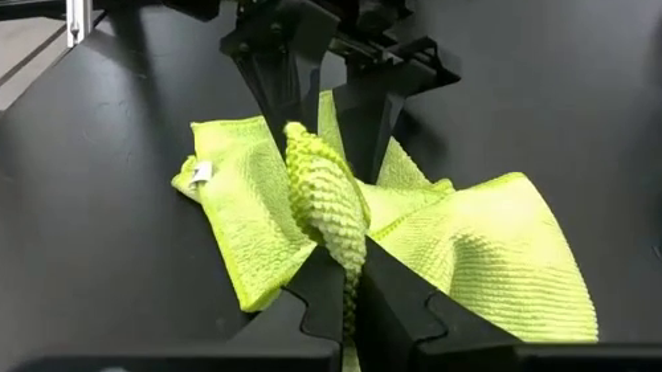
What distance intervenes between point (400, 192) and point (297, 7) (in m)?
0.106

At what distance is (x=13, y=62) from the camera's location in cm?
242.1

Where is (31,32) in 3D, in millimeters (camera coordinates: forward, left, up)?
(2752, 2048, 1049)

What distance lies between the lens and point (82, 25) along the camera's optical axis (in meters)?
0.445

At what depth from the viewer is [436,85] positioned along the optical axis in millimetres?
276

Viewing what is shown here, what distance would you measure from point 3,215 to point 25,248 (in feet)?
0.129

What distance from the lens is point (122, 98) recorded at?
13.26 inches

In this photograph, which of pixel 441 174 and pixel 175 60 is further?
pixel 175 60

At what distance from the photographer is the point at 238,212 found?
22.1cm

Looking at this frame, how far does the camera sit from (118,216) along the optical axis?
0.240m

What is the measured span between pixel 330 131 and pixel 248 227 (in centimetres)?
7.6

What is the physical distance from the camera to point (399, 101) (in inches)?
9.47

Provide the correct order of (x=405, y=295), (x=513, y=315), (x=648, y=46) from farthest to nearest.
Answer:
(x=648, y=46) → (x=513, y=315) → (x=405, y=295)

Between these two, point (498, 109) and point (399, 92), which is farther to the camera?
point (498, 109)

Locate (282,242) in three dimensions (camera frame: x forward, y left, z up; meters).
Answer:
(0.205, 0.023, -0.027)

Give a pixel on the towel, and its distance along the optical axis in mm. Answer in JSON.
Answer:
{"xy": [327, 219], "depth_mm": 93}

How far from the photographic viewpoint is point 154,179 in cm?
26.2

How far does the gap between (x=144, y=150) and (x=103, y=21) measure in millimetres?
279
